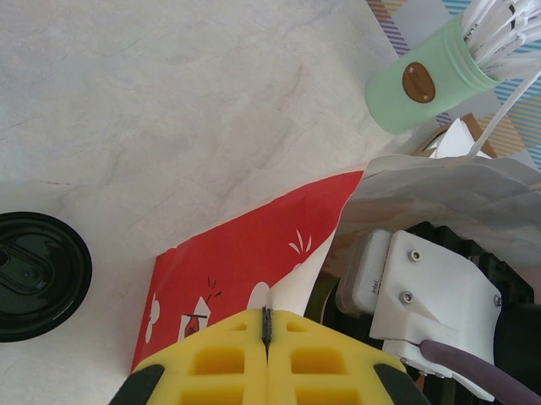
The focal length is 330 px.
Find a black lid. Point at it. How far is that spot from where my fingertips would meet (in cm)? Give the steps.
Where the fingertips would meet: at (268, 328), depth ~ 9.3 cm
Black lid: at (46, 263), depth ~ 25.4 cm
Ahead = object depth - fingertip depth = 25.4 - 9.3 = 16.1 cm
Right of the fingertips ~ -17.0 cm
Down from the fingertips ~ 1.1 cm
Total distance = sqrt(ahead**2 + right**2 + down**2) = sqrt(16.1**2 + (-17.0)**2 + 1.1**2) = 23.4 cm
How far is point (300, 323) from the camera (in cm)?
8.1
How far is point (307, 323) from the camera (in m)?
0.081
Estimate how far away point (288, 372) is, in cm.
6.2
